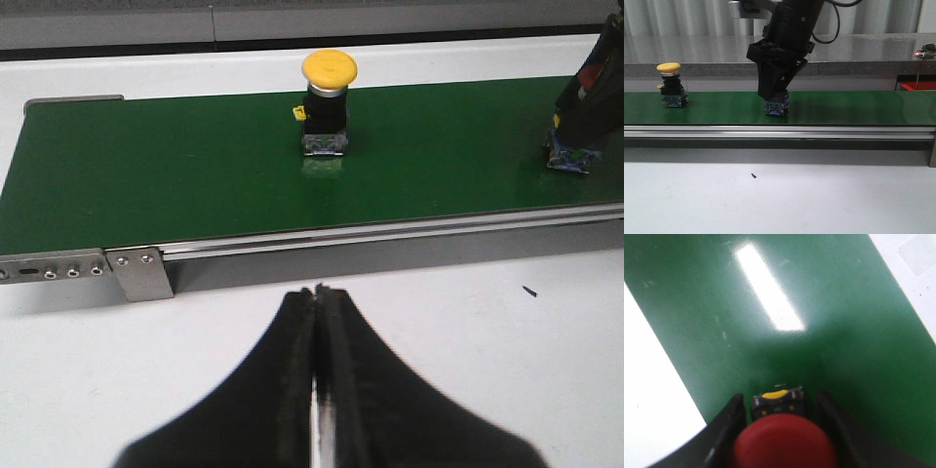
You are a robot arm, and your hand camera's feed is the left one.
<question>What is the distance between the camera and the bracket located at x=142, y=272?</question>
<answer>13.3 inches</answer>
<question>What's the z-distance of the spot at x=419, y=75 from the camera?</question>
<answer>22.3 inches</answer>
<question>The spot at x=603, y=154 is how far from the camera?</question>
<answer>15.4 inches</answer>
<question>What's the range from the camera to the spot at x=547, y=265?</question>
<answer>16.3 inches</answer>
<question>What's the depth of the spot at x=370, y=237 in this frame?</question>
<answer>13.8 inches</answer>
